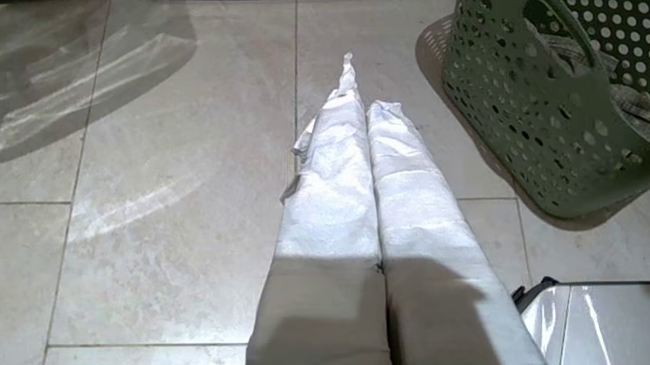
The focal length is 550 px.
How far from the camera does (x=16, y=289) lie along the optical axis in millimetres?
760

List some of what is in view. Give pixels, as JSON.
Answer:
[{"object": "basket", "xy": [619, 108]}]

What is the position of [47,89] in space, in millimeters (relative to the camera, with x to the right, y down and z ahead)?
(-456, -154, 873)

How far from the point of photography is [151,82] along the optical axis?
2.897 ft

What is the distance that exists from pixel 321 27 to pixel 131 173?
0.40 meters

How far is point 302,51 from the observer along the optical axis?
3.001ft

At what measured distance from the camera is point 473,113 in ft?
2.71

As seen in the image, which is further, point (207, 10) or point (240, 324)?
point (207, 10)

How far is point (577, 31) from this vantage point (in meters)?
0.52

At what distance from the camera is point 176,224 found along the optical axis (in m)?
0.80

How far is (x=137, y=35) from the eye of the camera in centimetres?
91.5

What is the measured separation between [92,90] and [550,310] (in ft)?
2.42

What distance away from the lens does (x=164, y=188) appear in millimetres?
821

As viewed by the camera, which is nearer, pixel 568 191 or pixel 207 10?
pixel 568 191

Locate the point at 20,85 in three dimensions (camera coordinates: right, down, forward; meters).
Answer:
(-0.502, -0.160, 0.873)

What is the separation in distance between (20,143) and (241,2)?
432mm

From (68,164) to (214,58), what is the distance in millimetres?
285
